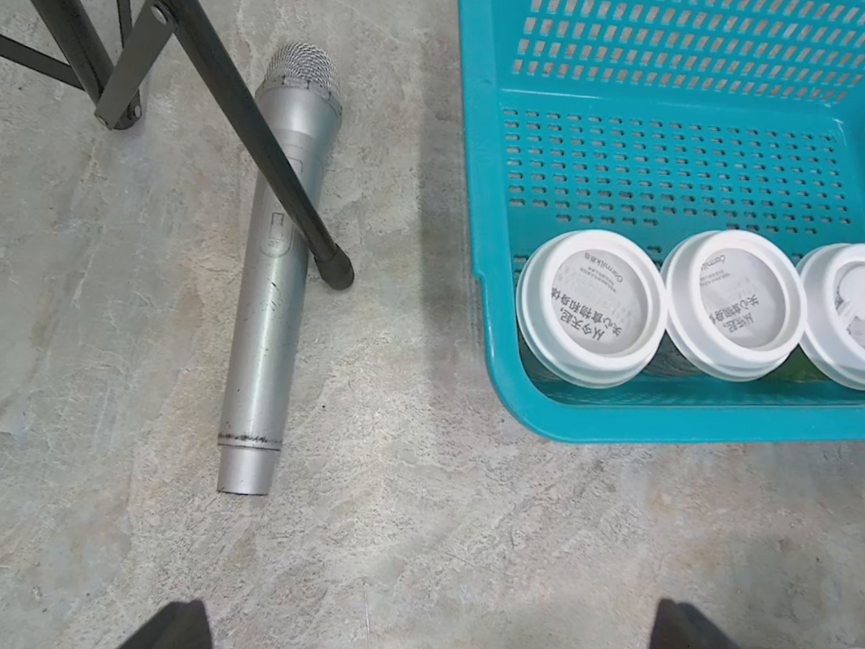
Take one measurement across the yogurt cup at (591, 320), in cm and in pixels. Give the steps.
Actual size ≈ 7.0 cm
Edges: (591, 230), (591, 387)
Size in pixels = 387 − 230 = 157 px
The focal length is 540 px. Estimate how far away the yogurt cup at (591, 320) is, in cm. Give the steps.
Distance from the camera = focal length × actual size / size in pixels = 540 × 7.0 / 157 = 24.1 cm
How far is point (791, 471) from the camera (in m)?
0.324
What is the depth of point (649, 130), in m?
0.374
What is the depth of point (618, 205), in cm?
35.4
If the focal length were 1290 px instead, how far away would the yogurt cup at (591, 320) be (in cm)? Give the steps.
Distance from the camera = focal length × actual size / size in pixels = 1290 × 7.0 / 157 = 57.5 cm
